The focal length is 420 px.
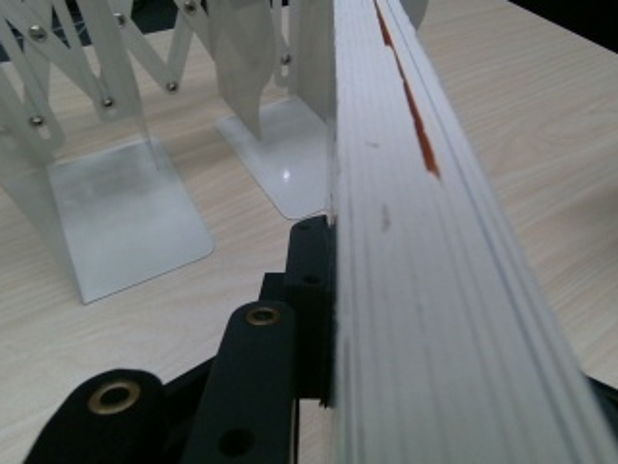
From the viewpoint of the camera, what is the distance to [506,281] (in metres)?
0.060

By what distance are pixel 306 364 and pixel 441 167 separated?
0.048 meters

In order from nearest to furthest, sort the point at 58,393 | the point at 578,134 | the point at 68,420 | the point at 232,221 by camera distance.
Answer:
the point at 68,420 < the point at 58,393 < the point at 232,221 < the point at 578,134

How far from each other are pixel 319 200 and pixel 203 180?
0.089m

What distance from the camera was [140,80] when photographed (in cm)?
40.6

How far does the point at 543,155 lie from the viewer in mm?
353

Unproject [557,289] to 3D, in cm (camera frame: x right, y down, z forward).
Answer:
(16.1, 3.7, 26.5)

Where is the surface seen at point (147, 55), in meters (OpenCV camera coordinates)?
(-0.118, -0.130, 0.310)

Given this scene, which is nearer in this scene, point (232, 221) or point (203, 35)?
point (232, 221)

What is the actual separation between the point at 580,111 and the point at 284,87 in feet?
0.953

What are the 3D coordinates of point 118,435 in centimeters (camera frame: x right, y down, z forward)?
(-2.7, 2.9, 5.9)

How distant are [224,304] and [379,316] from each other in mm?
206

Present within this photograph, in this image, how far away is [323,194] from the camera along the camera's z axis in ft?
1.023

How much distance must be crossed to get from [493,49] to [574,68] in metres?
0.090

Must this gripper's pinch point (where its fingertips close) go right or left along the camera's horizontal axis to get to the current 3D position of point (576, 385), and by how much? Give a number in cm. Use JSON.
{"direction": "right", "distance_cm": 1.8}

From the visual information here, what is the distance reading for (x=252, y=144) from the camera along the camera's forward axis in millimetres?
349

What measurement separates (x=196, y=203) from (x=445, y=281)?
0.868ft

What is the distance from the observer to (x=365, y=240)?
0.219 feet

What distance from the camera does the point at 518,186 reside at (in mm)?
327

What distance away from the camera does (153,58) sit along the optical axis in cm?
31.5

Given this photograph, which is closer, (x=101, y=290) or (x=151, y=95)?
(x=101, y=290)

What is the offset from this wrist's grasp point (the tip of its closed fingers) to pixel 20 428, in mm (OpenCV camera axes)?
(-153, 87, 92)

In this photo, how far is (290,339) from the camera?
0.250ft

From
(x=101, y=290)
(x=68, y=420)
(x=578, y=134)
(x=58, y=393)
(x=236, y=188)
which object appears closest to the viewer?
(x=68, y=420)

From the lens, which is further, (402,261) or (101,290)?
(101,290)

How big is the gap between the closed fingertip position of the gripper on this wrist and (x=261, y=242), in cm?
17.6

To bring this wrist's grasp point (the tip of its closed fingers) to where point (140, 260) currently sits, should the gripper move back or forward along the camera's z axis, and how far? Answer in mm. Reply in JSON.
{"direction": "forward", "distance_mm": 157}
